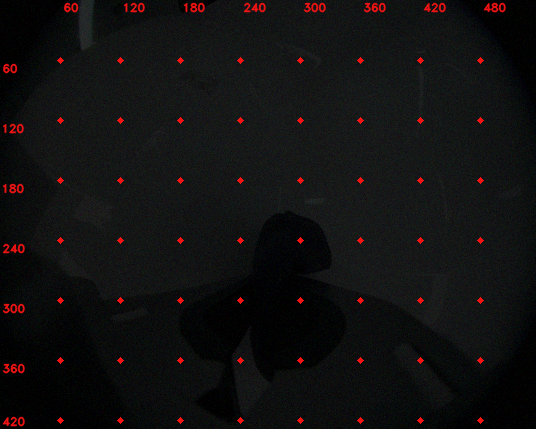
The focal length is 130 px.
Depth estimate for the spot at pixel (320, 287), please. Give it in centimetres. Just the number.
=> 7.1
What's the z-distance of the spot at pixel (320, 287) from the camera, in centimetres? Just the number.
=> 7.1
